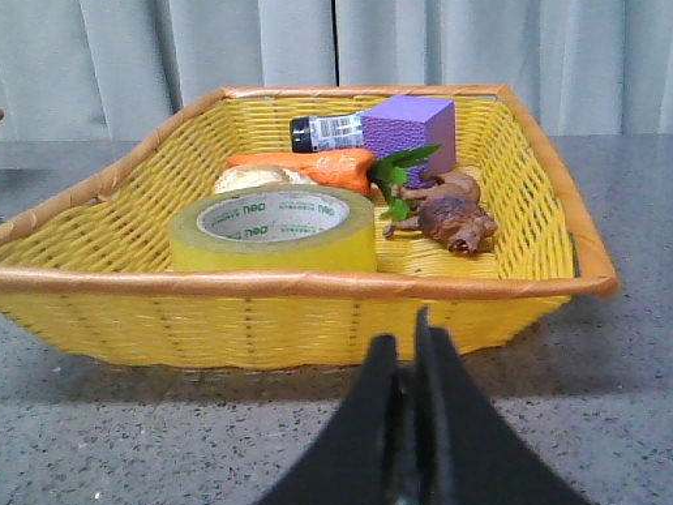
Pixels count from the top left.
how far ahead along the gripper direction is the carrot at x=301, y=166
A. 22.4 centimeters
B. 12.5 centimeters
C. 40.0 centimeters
C
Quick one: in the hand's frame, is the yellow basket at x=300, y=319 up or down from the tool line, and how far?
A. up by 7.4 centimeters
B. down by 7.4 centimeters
B
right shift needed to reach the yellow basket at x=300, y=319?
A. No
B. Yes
A
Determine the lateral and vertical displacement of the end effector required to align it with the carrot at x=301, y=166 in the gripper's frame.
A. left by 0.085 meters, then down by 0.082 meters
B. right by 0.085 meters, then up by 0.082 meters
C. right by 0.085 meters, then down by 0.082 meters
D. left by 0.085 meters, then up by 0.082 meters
A
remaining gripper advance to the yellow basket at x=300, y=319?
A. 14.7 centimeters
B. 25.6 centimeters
A
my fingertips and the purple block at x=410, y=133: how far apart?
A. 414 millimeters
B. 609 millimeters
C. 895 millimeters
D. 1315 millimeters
A
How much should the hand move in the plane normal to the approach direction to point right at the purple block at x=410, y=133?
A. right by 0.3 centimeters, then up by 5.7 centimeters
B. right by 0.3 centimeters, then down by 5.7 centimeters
B
